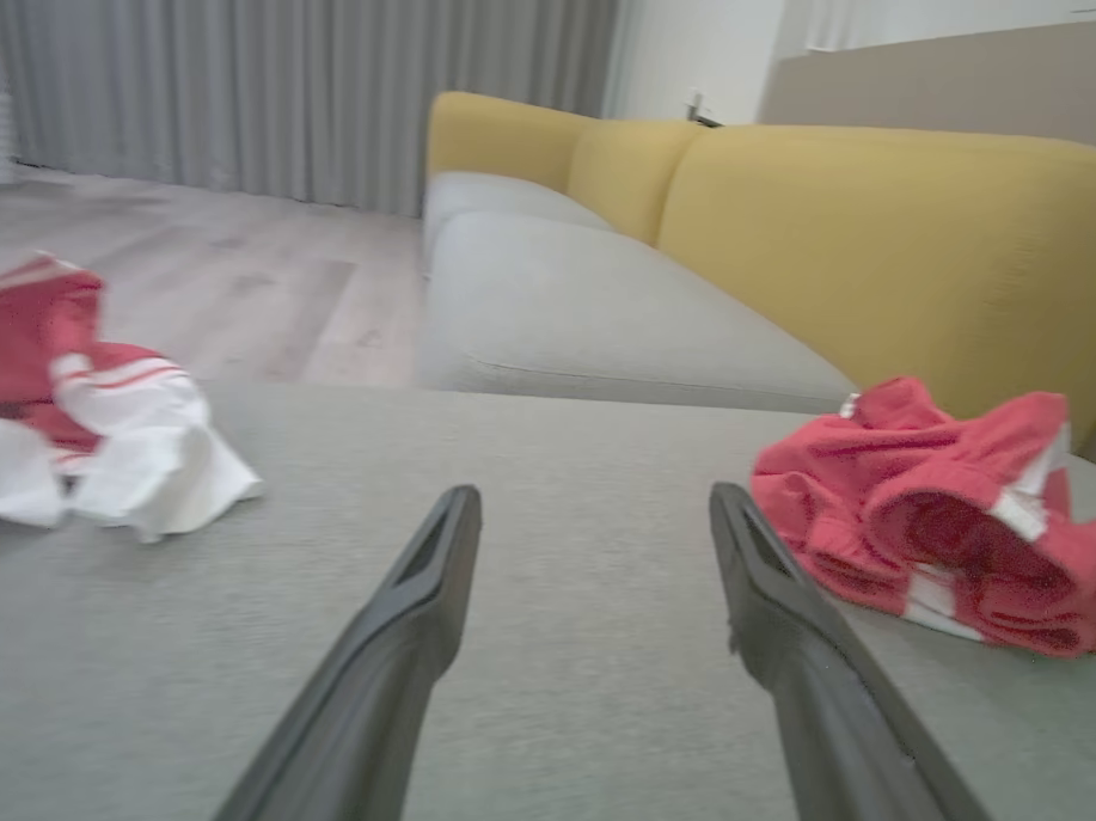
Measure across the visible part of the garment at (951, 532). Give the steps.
Real span ≈ 9.9 cm
Edge pixels: (931, 627), (976, 417)
Span in pixels = √((976 − 931)² + (627 − 417)²) = 215 px
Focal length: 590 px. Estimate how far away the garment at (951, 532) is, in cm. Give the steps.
Distance from the camera = focal length × real span ÷ span in pixels = 590 × 9.9 ÷ 215 = 27.2 cm
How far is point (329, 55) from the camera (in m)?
2.902
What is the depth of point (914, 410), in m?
0.286
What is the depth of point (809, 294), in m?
0.992
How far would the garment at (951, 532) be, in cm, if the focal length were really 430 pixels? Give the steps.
Distance from the camera = focal length × real span ÷ span in pixels = 430 × 9.9 ÷ 215 = 19.8 cm
